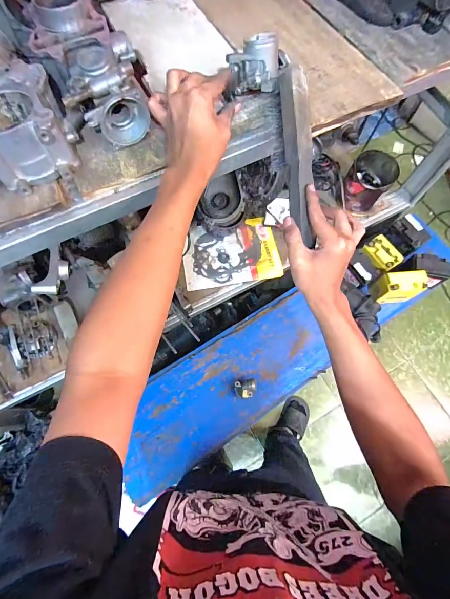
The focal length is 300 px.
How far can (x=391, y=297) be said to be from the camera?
91.3 centimetres

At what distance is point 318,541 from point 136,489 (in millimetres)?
644

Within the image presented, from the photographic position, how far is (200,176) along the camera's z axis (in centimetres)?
36.8

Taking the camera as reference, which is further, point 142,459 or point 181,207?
point 142,459

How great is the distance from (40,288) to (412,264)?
1.026 metres

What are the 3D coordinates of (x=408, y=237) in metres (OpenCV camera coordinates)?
(0.587, -0.197, 0.962)

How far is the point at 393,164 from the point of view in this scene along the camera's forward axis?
3.142 ft

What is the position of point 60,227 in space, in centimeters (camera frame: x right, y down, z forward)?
(-20.9, -9.2, 38.3)

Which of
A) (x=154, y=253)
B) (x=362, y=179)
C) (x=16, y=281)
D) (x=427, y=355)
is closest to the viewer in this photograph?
(x=154, y=253)

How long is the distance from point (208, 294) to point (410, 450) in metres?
0.690

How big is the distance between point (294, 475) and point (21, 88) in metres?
0.791

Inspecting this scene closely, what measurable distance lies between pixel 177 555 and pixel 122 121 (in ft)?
1.542

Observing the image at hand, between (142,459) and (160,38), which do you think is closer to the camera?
(160,38)

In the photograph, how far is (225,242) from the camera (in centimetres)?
101.7

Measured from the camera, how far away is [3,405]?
2.756 feet

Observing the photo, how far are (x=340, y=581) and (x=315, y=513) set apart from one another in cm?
9.7

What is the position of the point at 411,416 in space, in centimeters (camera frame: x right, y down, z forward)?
(22.3, 14.0, 36.0)

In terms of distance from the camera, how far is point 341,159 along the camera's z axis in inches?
46.25

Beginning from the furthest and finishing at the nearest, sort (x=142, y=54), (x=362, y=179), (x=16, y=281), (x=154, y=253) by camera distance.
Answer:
1. (x=362, y=179)
2. (x=16, y=281)
3. (x=142, y=54)
4. (x=154, y=253)

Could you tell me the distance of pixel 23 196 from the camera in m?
0.359

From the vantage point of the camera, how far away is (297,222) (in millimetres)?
393

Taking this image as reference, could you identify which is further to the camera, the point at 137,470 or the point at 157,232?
the point at 137,470

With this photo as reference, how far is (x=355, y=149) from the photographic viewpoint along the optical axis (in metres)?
1.174
